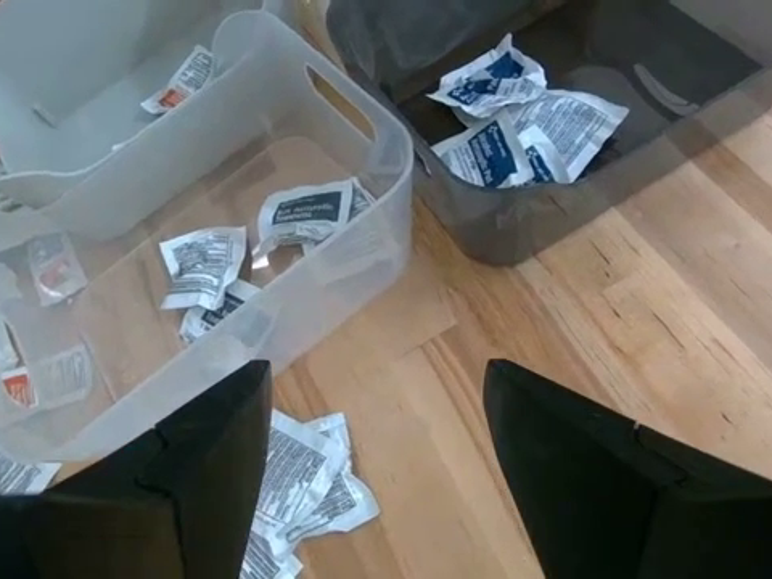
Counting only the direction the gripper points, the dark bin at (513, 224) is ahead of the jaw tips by 11.5 centimetres.
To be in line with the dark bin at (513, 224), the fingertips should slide 6.2 centimetres to the right.
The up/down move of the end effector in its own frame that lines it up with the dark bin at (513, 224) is 0.5 centimetres up.
